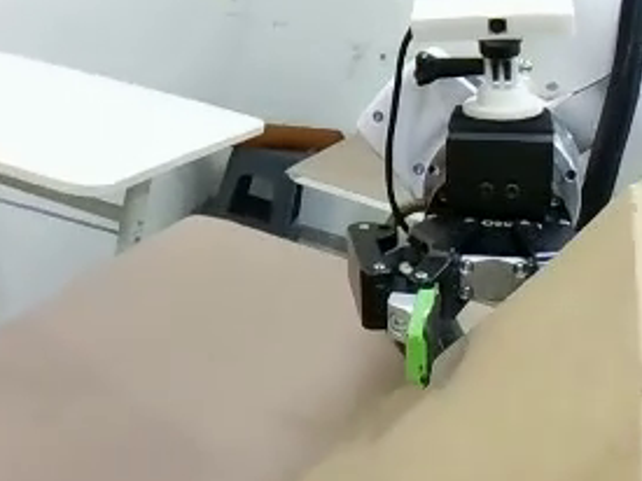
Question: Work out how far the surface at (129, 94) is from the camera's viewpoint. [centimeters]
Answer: Roughly 135.5cm from the viewpoint.

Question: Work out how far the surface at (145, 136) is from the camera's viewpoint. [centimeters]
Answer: Roughly 113.1cm from the viewpoint.

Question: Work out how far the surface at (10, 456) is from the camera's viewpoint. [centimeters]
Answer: Roughly 44.6cm from the viewpoint.

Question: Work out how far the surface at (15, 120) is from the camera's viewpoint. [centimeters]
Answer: Roughly 108.3cm from the viewpoint.

